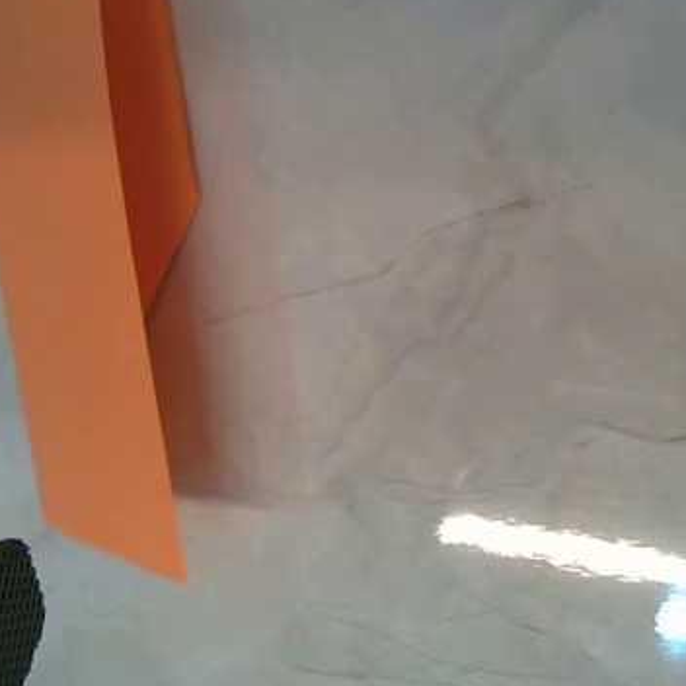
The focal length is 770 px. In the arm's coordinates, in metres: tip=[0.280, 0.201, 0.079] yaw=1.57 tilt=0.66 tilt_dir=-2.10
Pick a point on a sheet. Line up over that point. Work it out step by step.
Sheet: pixel (75, 267)
Spot straight below the gripper: (602, 423)
Offset right in the image ≈ -0.142 m
Offset up in the image ≈ 0.025 m
Image right, in the arm's axes = (cos(yaw), sin(yaw)) = (cos(1.57), sin(1.57)) = (0.001, 1.000)
Image up, in the arm's axes = (-sin(yaw), cos(yaw)) = (-1.000, 0.001)
Move = offset right × image right + offset up × image up = -0.142 × (0.001, 1.000) + 0.025 × (-1.000, 0.001) = (-0.025, -0.142) m
Target = tip + move = (0.280, 0.201) + (-0.025, -0.142) = (0.255, 0.059) m
Distance to move = √((-0.025)² + (-0.142)²) = 0.144 m
Lined up before the move (within 0.02 m)? 0.144 ≥ 0.02, so no
